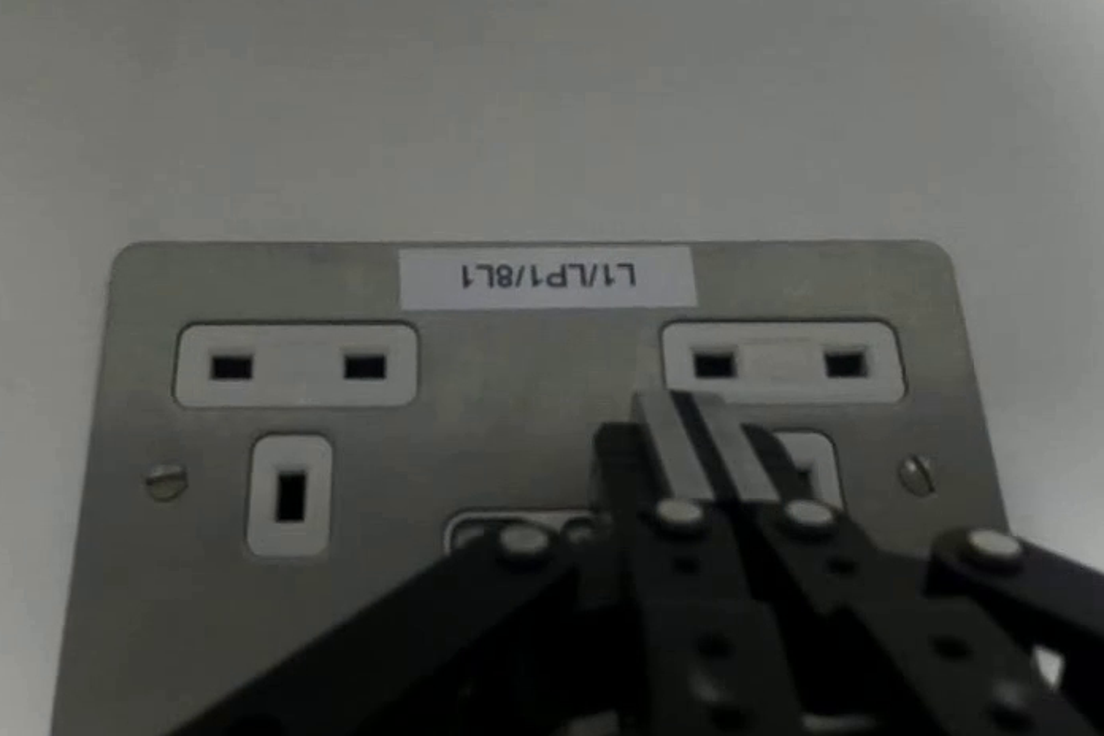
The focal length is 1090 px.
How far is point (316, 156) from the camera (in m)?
0.198
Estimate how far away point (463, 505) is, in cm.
17.3
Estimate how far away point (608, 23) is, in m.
0.211
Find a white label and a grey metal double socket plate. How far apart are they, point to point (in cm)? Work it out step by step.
White label: at (465, 275), depth: about 18.9 cm
Grey metal double socket plate: at (191, 613), depth: about 16.6 cm
Gap in the image plane: about 6.7 cm
Depth gap = 18.9 - 16.6 = 2.3 cm
Total distance = sqrt(gap in the image plane^2 + depth gap^2) = sqrt(6.7^2 + 2.3^2) = 7.1 cm
